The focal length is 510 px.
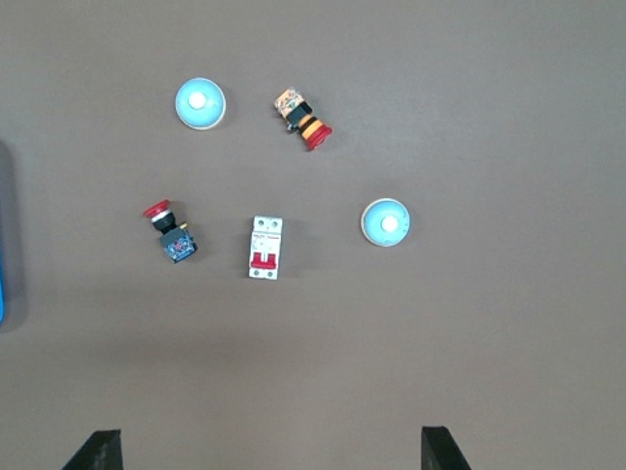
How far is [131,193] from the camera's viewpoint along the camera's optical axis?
66.7cm

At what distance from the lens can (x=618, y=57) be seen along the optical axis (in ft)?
2.229

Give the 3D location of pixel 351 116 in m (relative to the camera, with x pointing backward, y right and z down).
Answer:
(-0.672, 0.049, -0.155)

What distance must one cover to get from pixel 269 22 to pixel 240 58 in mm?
58

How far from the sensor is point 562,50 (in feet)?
2.216

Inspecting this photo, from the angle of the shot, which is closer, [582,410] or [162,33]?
[162,33]

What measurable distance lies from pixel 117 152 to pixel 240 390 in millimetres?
362

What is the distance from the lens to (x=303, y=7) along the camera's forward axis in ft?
2.150

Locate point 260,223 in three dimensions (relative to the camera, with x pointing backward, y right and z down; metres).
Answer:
(-0.637, -0.066, -0.014)

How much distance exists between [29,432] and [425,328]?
1.886ft

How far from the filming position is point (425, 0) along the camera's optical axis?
0.661 m

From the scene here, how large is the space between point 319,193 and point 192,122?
7.33 inches

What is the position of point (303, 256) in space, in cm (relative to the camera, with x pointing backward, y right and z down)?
(-68.7, -1.3, 3.0)

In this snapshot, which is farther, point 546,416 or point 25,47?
point 546,416

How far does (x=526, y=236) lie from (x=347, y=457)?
40.0cm

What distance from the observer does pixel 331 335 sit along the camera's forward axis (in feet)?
2.295

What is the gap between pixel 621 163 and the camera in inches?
27.31

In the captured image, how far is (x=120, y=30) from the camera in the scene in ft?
2.124

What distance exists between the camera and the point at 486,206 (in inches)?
27.22

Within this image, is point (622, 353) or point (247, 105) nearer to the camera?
point (247, 105)

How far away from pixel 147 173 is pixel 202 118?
10.8cm
